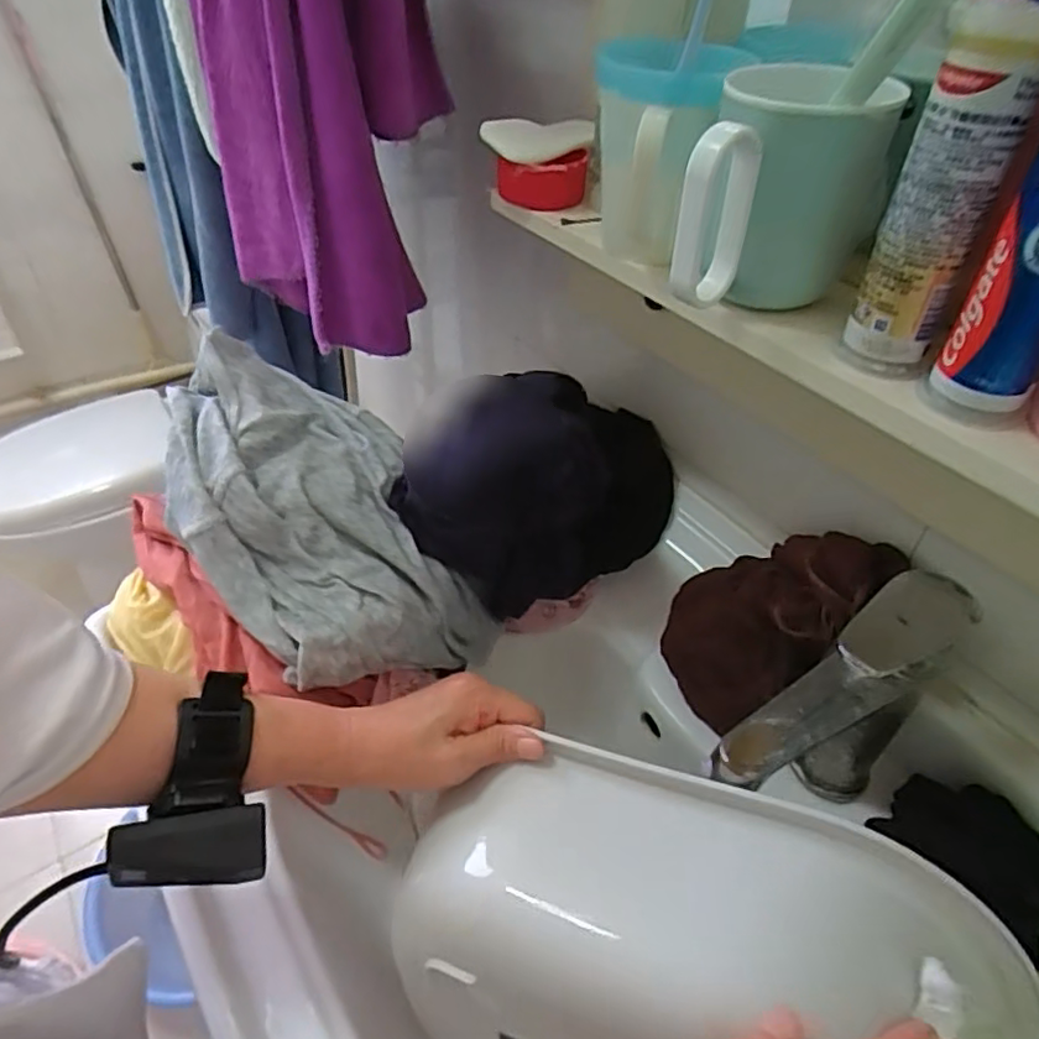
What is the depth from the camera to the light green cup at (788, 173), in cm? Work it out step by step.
Edge pixels: (817, 65), (745, 308)
Actual span across the view ≈ 12.7 cm
Apparent span = √((817 - 745)² + (308 - 65)²) = 253 px
Focal length ≈ 710 px
Depth = focal length × actual span / apparent span = 710 × 12.7 / 253 = 35.6 cm
